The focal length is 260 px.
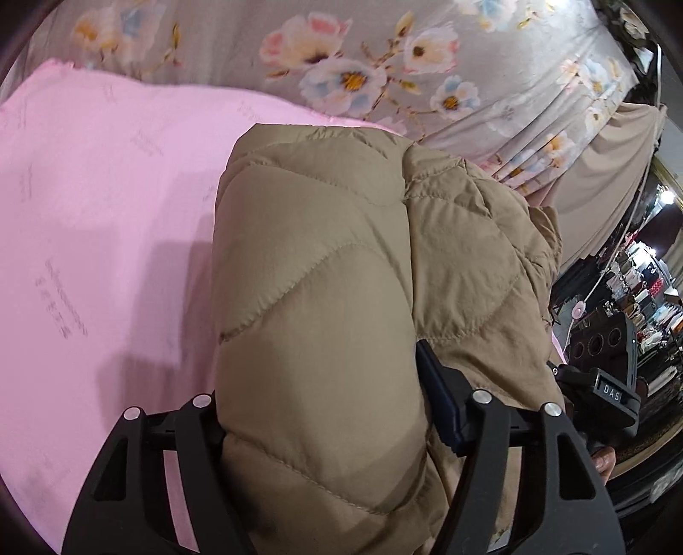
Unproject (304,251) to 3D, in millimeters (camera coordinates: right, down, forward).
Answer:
(-13, -9, 90)

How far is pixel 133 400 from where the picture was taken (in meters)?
0.141

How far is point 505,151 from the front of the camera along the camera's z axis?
749 millimetres

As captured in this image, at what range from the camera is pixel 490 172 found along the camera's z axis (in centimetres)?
82.9

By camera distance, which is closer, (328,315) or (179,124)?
(328,315)

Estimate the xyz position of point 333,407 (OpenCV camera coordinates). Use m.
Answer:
(-0.002, 0.036, 0.067)

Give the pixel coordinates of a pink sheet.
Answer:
(94, 222)

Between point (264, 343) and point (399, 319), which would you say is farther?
point (399, 319)

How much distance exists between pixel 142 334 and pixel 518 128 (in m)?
1.093

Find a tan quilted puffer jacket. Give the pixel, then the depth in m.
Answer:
[325,308], 0.081 m

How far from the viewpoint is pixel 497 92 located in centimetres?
55.6

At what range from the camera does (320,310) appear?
8.0 cm

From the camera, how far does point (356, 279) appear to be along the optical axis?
9.1cm

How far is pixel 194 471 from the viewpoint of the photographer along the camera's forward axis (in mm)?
43

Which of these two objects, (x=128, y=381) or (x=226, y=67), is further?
(x=226, y=67)

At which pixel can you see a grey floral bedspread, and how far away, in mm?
[384,64], 496 mm

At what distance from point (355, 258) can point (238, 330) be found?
1.89 inches

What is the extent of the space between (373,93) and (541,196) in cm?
75.5

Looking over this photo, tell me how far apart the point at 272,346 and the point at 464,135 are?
92.4cm

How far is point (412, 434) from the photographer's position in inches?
2.95
